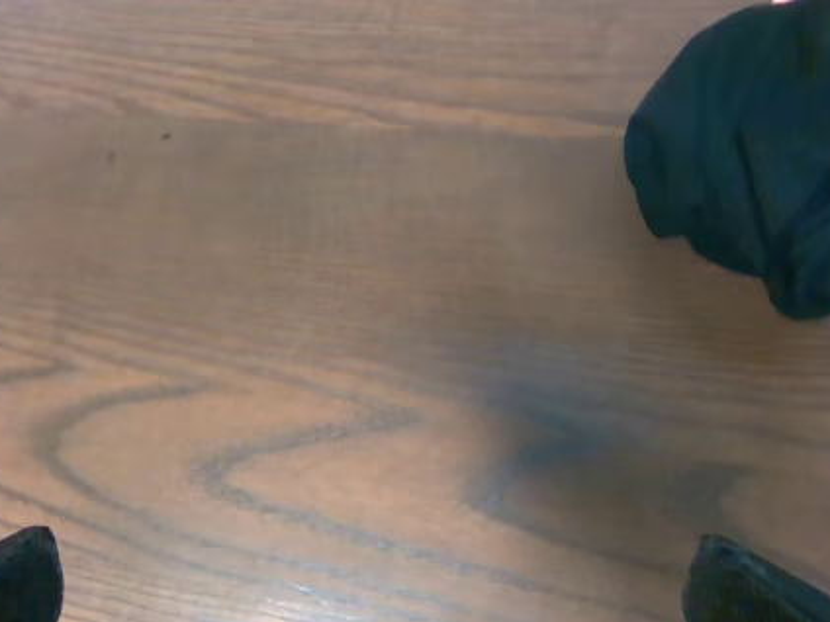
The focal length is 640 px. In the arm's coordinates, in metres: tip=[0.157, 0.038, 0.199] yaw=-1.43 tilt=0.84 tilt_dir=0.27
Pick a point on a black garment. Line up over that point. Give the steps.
Black garment: pixel (801, 124)
Where the gripper would land: (439, 608)
Gap right in the picture ≈ 0.176 m
Gap up in the picture ≈ 0.206 m
Picture right, in the arm's axes = (cos(yaw), sin(yaw)) = (cos(-1.43), sin(-1.43)) = (0.140, -0.990)
Picture up, in the arm's axes = (-sin(yaw), cos(yaw)) = (0.990, 0.140)
Move = gap right * picture right + gap up * picture up = 0.176 * (0.140, -0.990) + 0.206 * (0.990, 0.140) = (0.229, -0.145) m
New position = tip + move = (0.157, 0.038) + (0.229, -0.145) = (0.386, -0.107) m
Distance to move = sqrt(0.229^2 + (-0.145)^2) = 0.271 m
Lined up already (within 0.02 m)? 0.271 >= 0.02, so no
